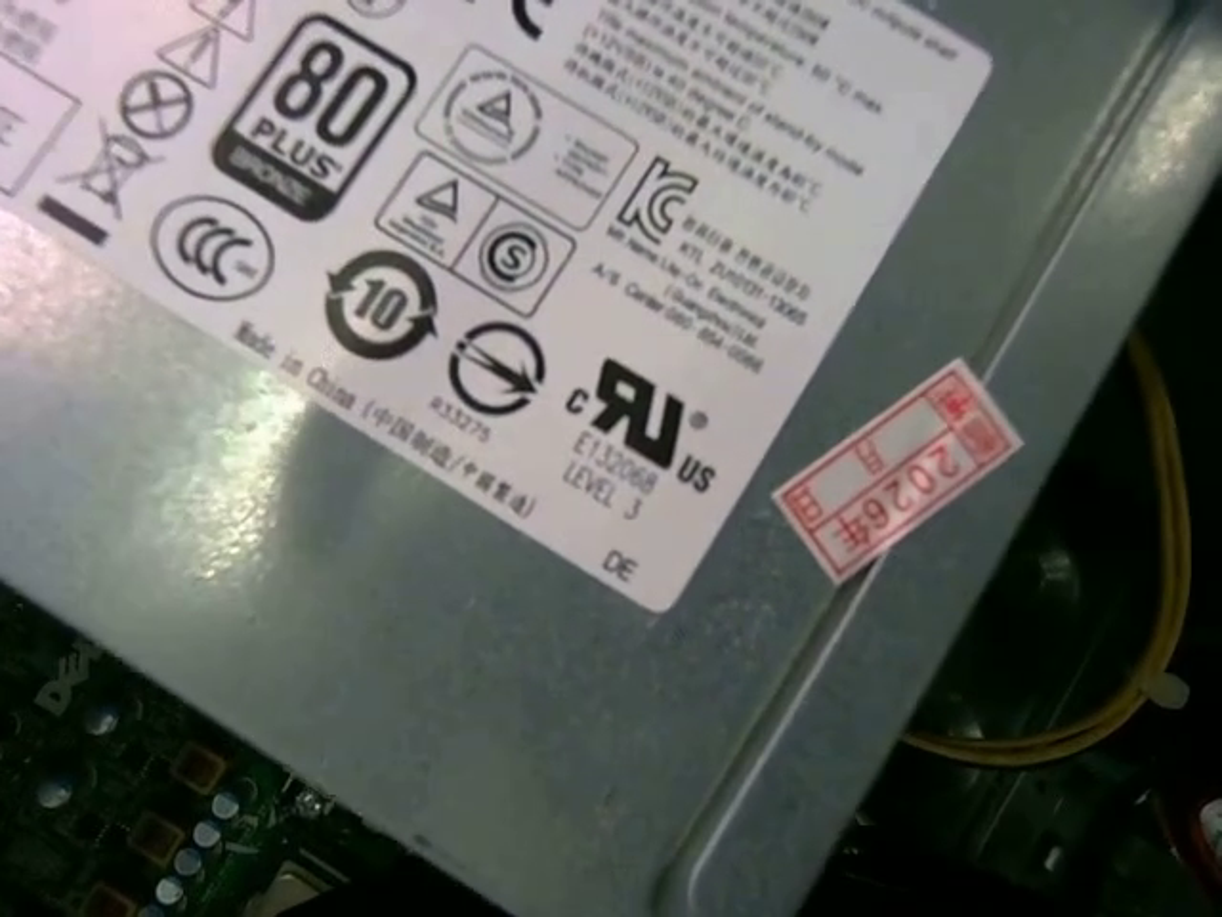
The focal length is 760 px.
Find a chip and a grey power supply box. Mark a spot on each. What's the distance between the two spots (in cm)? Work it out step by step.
Chip: pixel (197, 768), depth ≈ 17.4 cm
Grey power supply box: pixel (434, 329), depth ≈ 4.7 cm
Gap in the image plane ≈ 11.6 cm
Depth gap = 17.4 − 4.7 = 12.7 cm
Total distance = √(gap in the image plane² + depth gap²) = √(11.6² + 12.7²) = 17.2 cm
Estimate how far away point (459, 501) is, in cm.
4.6
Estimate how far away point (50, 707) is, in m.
0.18
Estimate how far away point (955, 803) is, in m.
0.19
